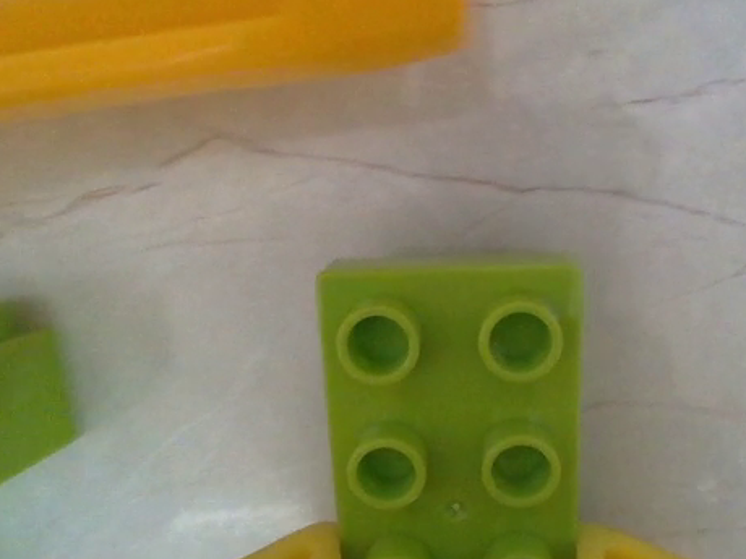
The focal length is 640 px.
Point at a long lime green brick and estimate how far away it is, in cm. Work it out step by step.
Position in the image: (451, 357)
Edges: (334, 483), (576, 483)
Span in pixels = 576 - 334 = 242 px
Real span ≈ 3.0 cm
Distance = focal length * real span / span in pixels = 640 * 3.0 / 242 = 7.9 cm
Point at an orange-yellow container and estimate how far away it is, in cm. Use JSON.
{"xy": [91, 17], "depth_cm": 5.4}
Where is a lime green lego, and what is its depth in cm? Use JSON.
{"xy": [5, 409], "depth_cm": 8.9}
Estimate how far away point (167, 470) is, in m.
0.10
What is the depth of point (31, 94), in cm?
6.0
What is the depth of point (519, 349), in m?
0.07
